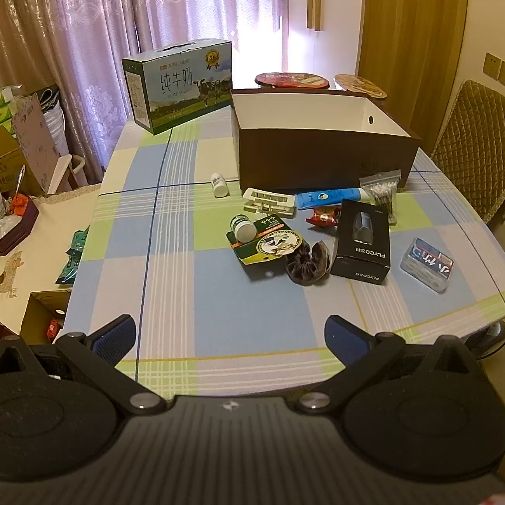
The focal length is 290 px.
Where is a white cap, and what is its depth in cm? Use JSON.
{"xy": [242, 228], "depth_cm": 40.0}
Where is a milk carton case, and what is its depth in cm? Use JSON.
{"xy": [178, 84], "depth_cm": 60.0}
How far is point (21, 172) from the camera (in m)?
0.85
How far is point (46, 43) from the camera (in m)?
0.96
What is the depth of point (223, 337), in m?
0.33
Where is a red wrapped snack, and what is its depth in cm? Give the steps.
Location: (323, 216)
Edges: (307, 218), (338, 216)
Span in the image = √((338 − 307)² + (218 − 216)²) = 31 px
True span ≈ 4.8 cm
Depth = focal length × true span / span in the image = 290 × 4.8 / 31 = 44.9 cm
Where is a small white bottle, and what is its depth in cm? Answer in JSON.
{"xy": [219, 185], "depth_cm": 48.9}
